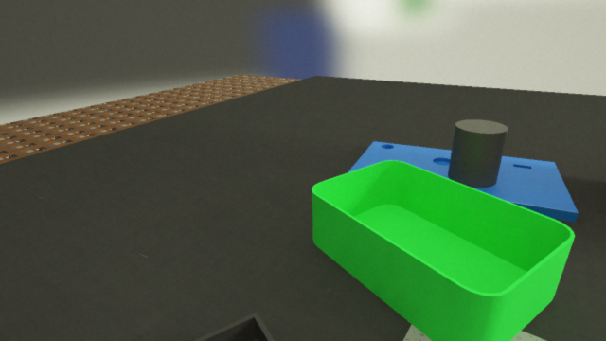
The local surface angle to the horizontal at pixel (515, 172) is 1°.
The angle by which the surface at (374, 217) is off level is 0°.
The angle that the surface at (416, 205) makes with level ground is 90°.
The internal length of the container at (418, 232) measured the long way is 13 cm.
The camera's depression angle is 24°.
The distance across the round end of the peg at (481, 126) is 4 cm.
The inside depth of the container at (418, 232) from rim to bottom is 4 cm.
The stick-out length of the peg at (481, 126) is 5 cm.
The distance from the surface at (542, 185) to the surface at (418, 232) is 14 cm.
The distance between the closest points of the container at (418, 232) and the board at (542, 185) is 3 cm.
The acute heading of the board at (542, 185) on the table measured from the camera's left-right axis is 25°.
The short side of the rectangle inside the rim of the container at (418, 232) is 8 cm.
